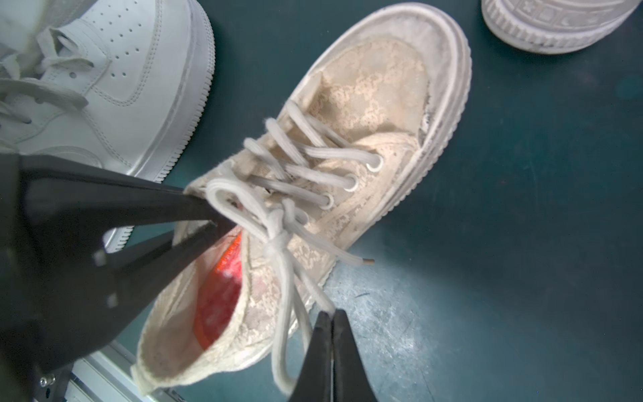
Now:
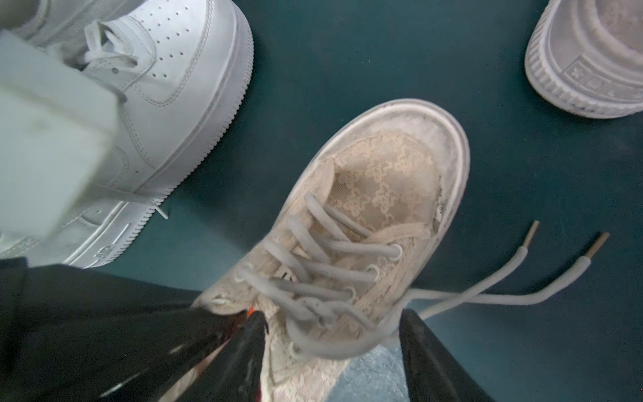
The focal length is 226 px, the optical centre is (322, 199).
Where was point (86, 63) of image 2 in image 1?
[43, 71]
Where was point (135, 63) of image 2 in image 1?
[91, 65]
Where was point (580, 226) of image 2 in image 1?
[551, 166]
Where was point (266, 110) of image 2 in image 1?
[233, 98]
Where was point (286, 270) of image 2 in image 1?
moved
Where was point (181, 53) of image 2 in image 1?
[137, 49]
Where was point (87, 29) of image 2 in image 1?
[40, 37]
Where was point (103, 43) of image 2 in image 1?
[59, 50]
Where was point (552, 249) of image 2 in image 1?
[525, 193]
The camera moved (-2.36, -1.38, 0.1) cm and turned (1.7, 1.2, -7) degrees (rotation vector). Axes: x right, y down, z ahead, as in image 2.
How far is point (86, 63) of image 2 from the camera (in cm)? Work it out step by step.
Same point in image 1: (43, 71)
Lens distortion: small, but non-square pixels can throw off triangulation
Estimated depth ≈ 14.7 cm
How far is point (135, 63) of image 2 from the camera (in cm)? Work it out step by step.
Same point in image 1: (91, 65)
Lens distortion: small, but non-square pixels can throw off triangulation
Estimated depth ≈ 15.4 cm
